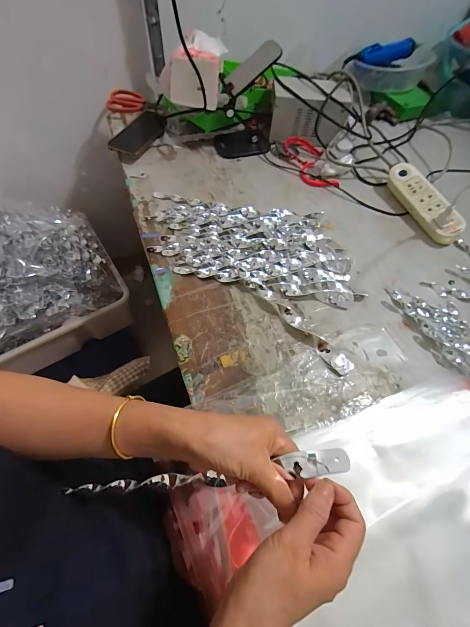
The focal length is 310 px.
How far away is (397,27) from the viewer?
0.85 m

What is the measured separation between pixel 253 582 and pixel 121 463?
0.609 feet

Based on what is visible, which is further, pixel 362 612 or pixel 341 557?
pixel 362 612

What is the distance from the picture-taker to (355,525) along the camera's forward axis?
25.1 centimetres

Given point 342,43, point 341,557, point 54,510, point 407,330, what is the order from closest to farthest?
1. point 341,557
2. point 54,510
3. point 407,330
4. point 342,43

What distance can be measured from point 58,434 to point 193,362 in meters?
0.20

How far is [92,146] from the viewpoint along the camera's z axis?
2.835 ft

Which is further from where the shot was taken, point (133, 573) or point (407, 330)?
point (407, 330)

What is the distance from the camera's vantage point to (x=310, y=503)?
253 mm

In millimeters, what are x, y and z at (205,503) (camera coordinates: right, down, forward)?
(-33, 214, 350)

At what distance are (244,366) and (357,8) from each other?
91.7 cm

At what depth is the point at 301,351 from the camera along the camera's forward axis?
0.46 m

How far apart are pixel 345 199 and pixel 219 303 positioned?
0.35 meters

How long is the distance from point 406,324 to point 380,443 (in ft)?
0.66

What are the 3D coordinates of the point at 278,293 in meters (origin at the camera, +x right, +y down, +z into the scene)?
(0.071, -0.032, 0.508)

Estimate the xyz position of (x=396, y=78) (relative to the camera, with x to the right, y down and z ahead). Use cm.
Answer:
(40.2, -58.7, 77.4)

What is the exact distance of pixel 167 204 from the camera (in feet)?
2.03

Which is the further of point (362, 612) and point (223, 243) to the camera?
point (223, 243)

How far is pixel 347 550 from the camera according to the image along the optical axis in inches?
9.30

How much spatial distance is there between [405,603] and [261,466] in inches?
8.45

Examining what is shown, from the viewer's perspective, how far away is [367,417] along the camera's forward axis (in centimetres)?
41.3

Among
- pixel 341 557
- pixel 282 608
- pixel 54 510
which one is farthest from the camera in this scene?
pixel 54 510

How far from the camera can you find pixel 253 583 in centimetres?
21.9
